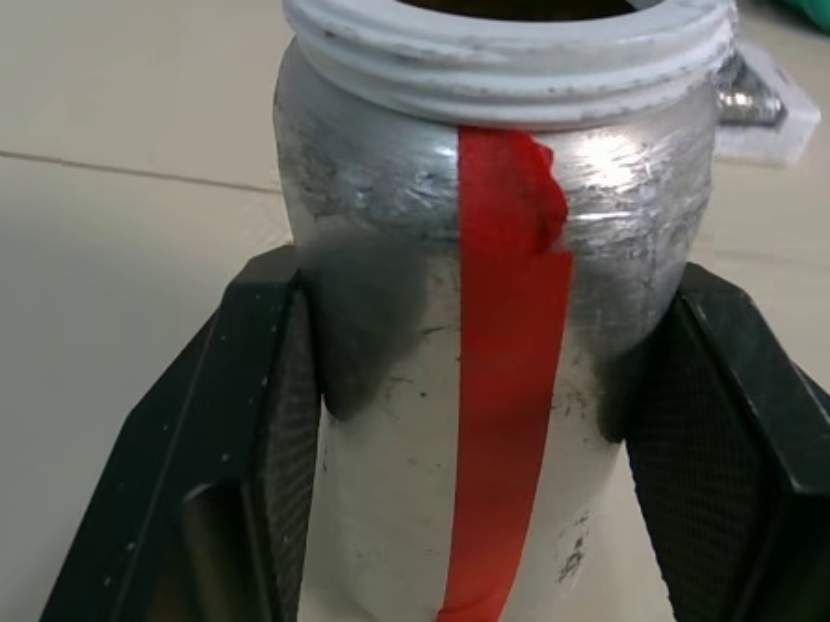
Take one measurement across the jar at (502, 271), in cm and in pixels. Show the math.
True span ≈ 3.7 cm
Edge pixels: (301, 260), (676, 282)
Span in the image = √((676 - 301)² + (282 - 260)²) = 376 px
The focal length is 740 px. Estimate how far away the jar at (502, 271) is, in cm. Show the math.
Depth = focal length × true span / span in the image = 740 × 3.7 / 376 = 7.3 cm
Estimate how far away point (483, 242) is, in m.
0.06
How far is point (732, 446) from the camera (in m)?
0.06
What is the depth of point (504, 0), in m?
0.08
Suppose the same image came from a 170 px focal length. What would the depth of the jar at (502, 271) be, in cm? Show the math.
Depth = focal length × true span / span in the image = 170 × 3.7 / 376 = 1.7 cm
